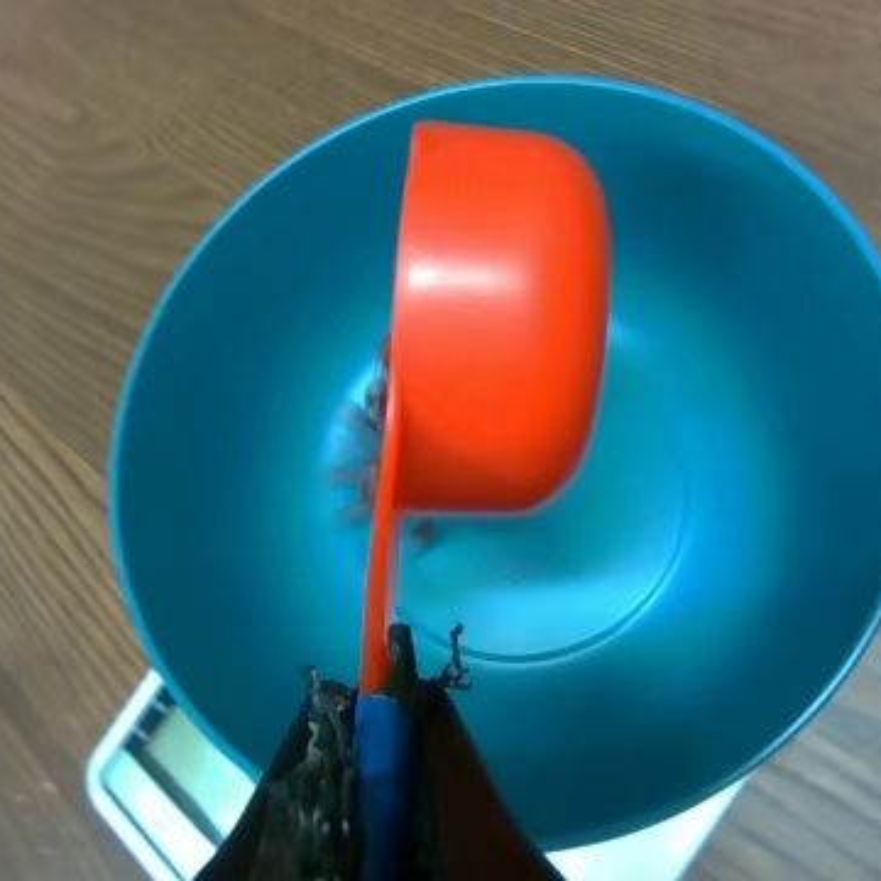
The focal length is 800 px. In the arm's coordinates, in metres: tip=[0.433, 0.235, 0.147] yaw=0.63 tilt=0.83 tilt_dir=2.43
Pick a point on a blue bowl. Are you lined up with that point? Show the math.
Blue bowl: pixel (666, 603)
Going straight down, the gripper lands at: (506, 741)
Gap right in the picture ≈ 0.040 m
Gap up in the picture ≈ 0.033 m
Picture right, in the arm's axes = (cos(yaw), sin(yaw)) = (cos(0.63), sin(0.63)) = (0.808, 0.589)
Picture up, in the arm's axes = (-sin(yaw), cos(yaw)) = (-0.589, 0.808)
Move = gap right · picture right + gap up · picture up = 0.040 · (0.808, 0.589) + 0.033 · (-0.589, 0.808) = (0.013, 0.050) m
Goal = tip + move = (0.433, 0.235) + (0.013, 0.050) = (0.446, 0.285) m
Length of the move = √(0.013² + 0.050²) = 0.052 m
Lined up (within 0.02 m)? 0.052 ≥ 0.02, so no
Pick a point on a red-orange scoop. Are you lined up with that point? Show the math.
Red-orange scoop: pixel (502, 231)
Going straight down, the gripper lands at: (506, 741)
Gap right in the picture ≈ 0.016 m
Gap up in the picture ≈ 0.061 m
Picture right, in the arm's axes = (cos(yaw), sin(yaw)) = (cos(0.63), sin(0.63)) = (0.808, 0.589)
Picture up, in the arm's axes = (-sin(yaw), cos(yaw)) = (-0.589, 0.808)
Move = gap right · picture right + gap up · picture up = 0.016 · (0.808, 0.589) + 0.061 · (-0.589, 0.808) = (-0.023, 0.059) m
Goal = tip + move = (0.433, 0.235) + (-0.023, 0.059) = (0.410, 0.294) m
Length of the move = √((-0.023)² + 0.059²) = 0.063 m
Lined up (within 0.02 m)? 0.063 ≥ 0.02, so no
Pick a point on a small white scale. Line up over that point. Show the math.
Small white scale: pixel (172, 791)
Going straight down, the gripper lands at: (506, 741)
Gap right in the picture ≈ -0.107 m
Gap up in the picture ≈ -0.014 m
Picture right, in the arm's axes = (cos(yaw), sin(yaw)) = (cos(0.63), sin(0.63)) = (0.808, 0.589)
Picture up, in the arm's axes = (-sin(yaw), cos(yaw)) = (-0.589, 0.808)
Move = gap right · picture right + gap up · picture up = -0.107 · (0.808, 0.589) + (-0.014) · (-0.589, 0.808) = (-0.078, -0.074) m
Goal = tip + move = (0.433, 0.235) + (-0.078, -0.074) = (0.355, 0.161) m
Length of the move = √((-0.078)² + (-0.074)²) = 0.108 m
Lined up to begin with (within 0.02 m)? 0.108 ≥ 0.02, so no
